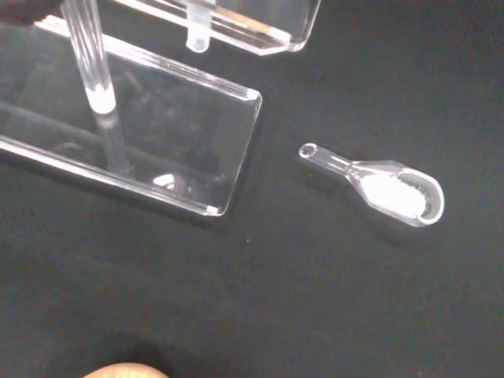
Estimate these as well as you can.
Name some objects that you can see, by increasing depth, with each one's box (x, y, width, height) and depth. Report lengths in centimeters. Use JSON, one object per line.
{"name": "clear glass weighing funnel", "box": [113, 0, 208, 55], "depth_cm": 15.2}
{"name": "clear glass weighing funnel", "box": [0, 17, 261, 199], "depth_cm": 32.8}
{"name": "clear glass weighing funnel", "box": [299, 143, 145, 84], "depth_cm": 34.1}

